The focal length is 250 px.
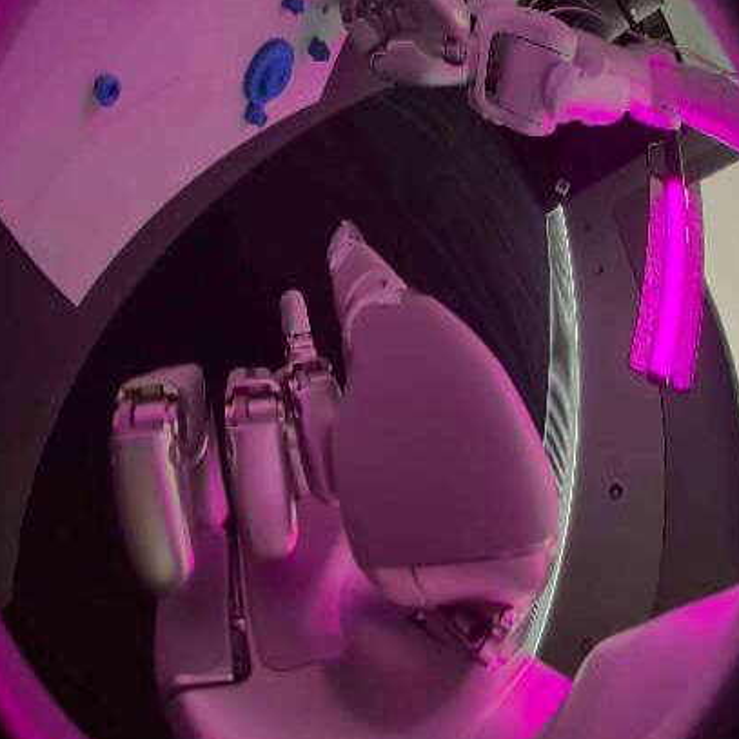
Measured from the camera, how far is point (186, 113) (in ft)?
0.381

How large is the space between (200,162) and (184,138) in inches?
1.67

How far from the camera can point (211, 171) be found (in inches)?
8.53

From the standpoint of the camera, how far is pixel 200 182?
21.1 cm

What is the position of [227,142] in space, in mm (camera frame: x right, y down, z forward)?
(-153, -194, 190)

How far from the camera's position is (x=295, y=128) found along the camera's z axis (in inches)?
12.30

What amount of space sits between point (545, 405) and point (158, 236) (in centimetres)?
181.2

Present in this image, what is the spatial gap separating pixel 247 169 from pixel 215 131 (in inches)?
5.16

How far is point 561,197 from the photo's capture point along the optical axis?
207.8 centimetres

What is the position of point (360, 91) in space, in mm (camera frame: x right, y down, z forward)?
(-16, -482, 393)

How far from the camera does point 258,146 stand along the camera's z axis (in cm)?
26.7

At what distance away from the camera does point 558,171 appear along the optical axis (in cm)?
196.3

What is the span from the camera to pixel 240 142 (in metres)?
0.207

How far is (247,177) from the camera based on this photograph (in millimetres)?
285

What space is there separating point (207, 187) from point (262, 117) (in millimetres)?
103

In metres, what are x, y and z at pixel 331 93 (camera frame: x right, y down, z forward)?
(-0.064, -0.383, 0.313)
